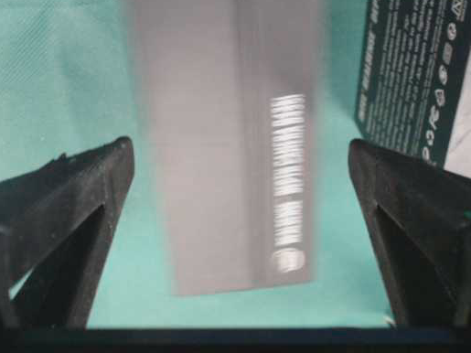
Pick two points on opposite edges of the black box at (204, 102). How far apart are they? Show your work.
True size ≈ 5.0 cm
Endpoints: (141, 104), (315, 101)
Size in pixels = √((315 - 141)² + (104 - 101)²) = 174 px
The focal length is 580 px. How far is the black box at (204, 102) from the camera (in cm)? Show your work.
Depth = focal length · true size / size in pixels = 580 · 5.0 / 174 = 16.7 cm
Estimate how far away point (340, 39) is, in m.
0.27
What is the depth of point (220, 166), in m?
0.18
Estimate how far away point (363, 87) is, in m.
0.28
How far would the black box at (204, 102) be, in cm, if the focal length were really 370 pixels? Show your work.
Depth = focal length · true size / size in pixels = 370 · 5.0 / 174 = 10.6 cm
